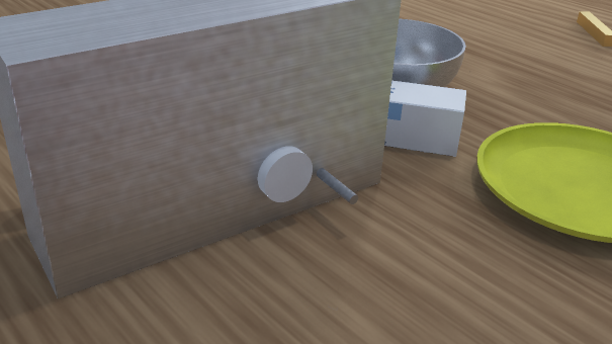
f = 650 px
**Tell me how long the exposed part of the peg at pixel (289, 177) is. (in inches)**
0.3 inches

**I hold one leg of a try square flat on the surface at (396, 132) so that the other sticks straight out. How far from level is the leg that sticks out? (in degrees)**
0 deg

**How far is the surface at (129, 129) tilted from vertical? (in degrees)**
0 deg

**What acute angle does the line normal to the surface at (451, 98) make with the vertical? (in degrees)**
0 deg

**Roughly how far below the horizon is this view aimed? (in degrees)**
32 deg

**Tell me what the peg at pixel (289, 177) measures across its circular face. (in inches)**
1.2 inches

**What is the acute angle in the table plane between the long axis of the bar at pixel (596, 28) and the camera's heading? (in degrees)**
2 deg

